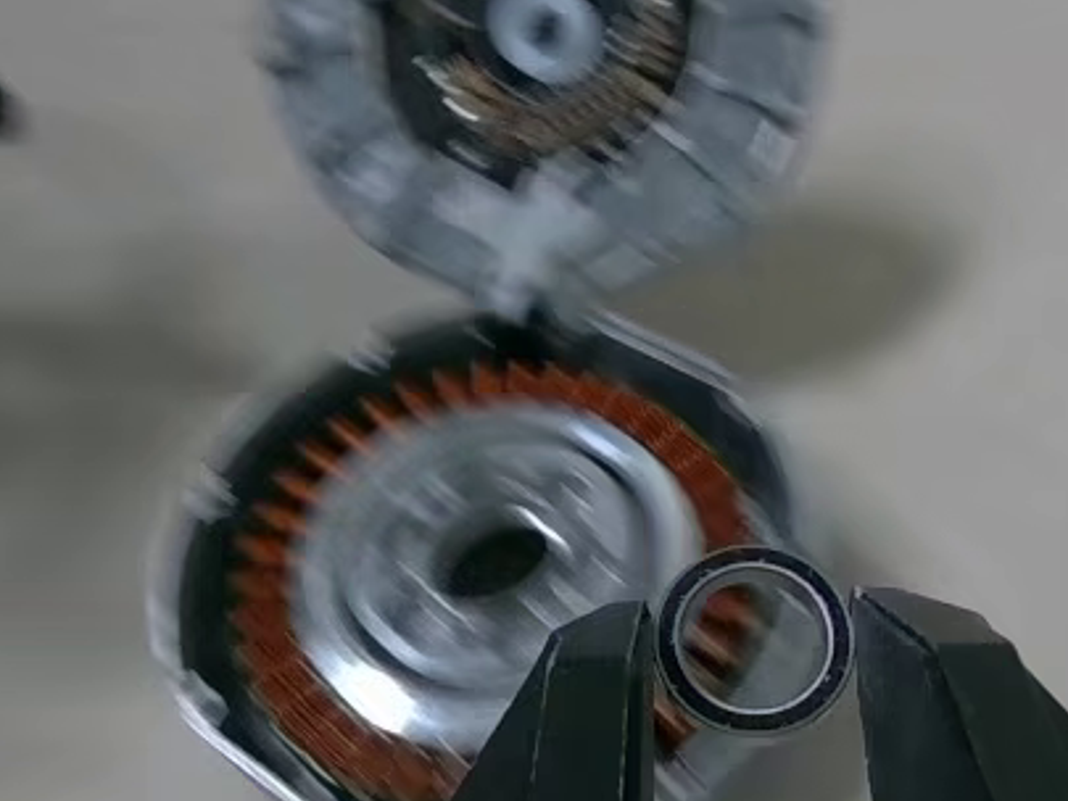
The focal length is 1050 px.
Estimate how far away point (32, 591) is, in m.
0.18
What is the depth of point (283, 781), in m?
0.14
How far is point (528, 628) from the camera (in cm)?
15.1
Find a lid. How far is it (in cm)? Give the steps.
Location: (547, 85)
Edge pixels: (278, 98), (810, 98)
Size in the image = 810 - 278 = 532 px
Physical size: about 8.9 cm
Depth = focal length * physical size / size in the image = 1050 * 8.9 / 532 = 17.6 cm
